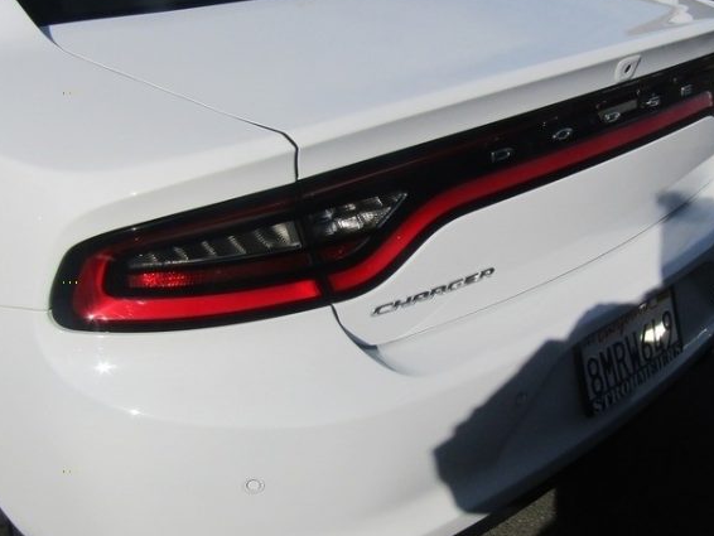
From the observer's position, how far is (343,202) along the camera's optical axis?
5.14 feet

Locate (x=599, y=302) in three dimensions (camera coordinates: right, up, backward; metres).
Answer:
(0.47, -0.07, -1.89)

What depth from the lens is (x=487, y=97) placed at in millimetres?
1667

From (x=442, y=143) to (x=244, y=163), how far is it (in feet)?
1.16

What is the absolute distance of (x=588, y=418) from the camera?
1925mm

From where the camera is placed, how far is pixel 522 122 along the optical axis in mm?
1731

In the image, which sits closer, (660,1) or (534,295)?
(534,295)

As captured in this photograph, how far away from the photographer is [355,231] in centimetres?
158

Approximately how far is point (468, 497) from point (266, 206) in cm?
66

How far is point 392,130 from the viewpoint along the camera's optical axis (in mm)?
1574

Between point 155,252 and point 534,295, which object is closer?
point 155,252

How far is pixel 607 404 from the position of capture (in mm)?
1954

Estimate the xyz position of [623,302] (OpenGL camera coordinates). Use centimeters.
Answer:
(53, -7, -193)

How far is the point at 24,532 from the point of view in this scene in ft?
5.85

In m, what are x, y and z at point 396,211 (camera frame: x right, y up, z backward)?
(0.07, 0.09, -1.61)

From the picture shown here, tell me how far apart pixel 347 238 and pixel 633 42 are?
0.79 metres

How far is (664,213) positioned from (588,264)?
32 cm

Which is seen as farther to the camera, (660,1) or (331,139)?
(660,1)

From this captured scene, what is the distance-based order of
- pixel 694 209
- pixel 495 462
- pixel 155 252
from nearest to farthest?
pixel 155 252 < pixel 495 462 < pixel 694 209

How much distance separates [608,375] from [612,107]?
1.74ft

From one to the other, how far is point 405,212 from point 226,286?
0.32m

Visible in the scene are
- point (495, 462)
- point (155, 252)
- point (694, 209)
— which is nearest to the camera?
point (155, 252)

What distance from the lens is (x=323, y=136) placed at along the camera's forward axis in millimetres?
1515
